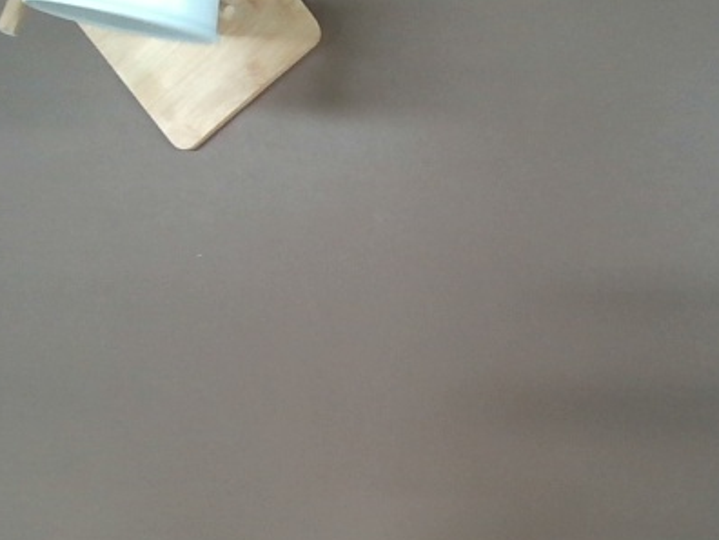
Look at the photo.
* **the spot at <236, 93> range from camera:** 618 millimeters
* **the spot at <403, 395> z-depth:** 634 millimeters
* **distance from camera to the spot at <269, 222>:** 634 millimeters
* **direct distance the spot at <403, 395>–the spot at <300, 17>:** 334 millimeters
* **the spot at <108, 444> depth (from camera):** 676 millimeters
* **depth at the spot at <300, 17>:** 605 millimeters
